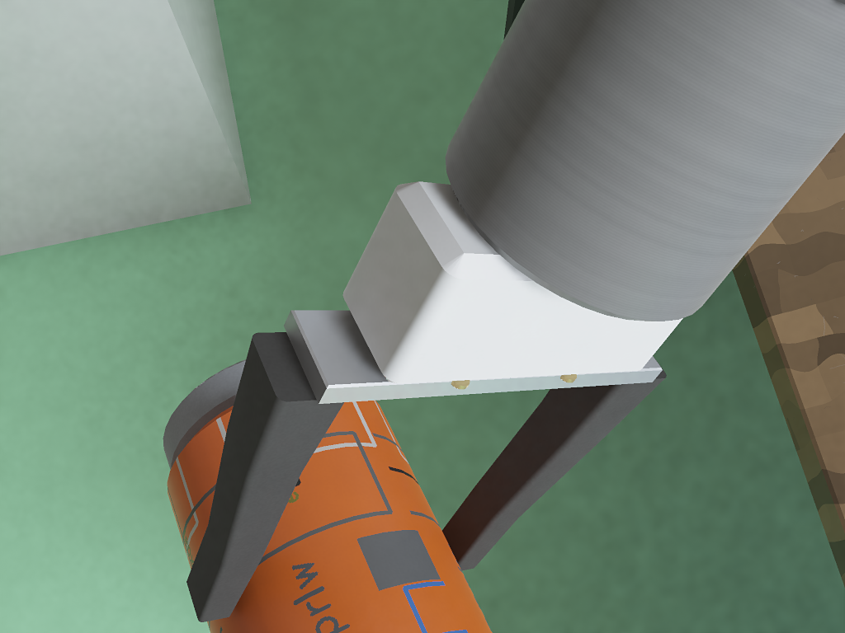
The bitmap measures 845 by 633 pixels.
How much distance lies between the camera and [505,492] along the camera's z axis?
294mm

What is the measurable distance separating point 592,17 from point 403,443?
1279mm

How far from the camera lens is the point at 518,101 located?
0.177 metres

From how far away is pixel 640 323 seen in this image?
0.227 metres

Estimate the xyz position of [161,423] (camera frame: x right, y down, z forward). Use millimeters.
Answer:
(-393, 161, 1429)

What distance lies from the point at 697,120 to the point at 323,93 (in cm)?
150.2

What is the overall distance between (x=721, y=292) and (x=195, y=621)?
93.1 cm

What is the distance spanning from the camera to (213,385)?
310 mm

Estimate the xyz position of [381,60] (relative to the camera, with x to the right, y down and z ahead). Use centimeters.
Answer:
(-7.0, -43.9, 162.6)

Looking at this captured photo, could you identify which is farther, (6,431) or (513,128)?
(6,431)

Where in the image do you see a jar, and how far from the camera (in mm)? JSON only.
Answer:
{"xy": [329, 530], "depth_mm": 272}

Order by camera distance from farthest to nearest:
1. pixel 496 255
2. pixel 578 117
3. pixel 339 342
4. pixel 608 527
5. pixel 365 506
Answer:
pixel 608 527 > pixel 365 506 > pixel 339 342 > pixel 496 255 > pixel 578 117

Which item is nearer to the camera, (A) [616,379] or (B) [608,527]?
(A) [616,379]

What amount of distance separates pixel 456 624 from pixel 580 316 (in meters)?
0.103

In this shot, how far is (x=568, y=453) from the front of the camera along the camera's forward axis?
11.04 inches

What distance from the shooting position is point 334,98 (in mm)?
1603

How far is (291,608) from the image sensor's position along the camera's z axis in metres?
0.260

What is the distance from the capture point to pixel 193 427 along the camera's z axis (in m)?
0.309
